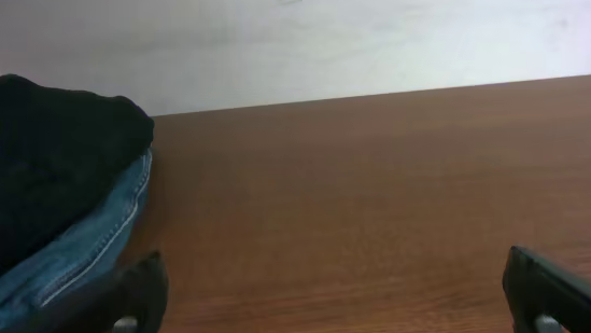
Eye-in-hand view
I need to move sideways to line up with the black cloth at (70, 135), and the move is 26.1 centimetres left.
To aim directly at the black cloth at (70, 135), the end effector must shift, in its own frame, down.
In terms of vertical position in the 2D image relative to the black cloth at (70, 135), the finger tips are further down.
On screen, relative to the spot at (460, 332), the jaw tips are higher.
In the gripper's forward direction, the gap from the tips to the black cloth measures 23.5 centimetres.
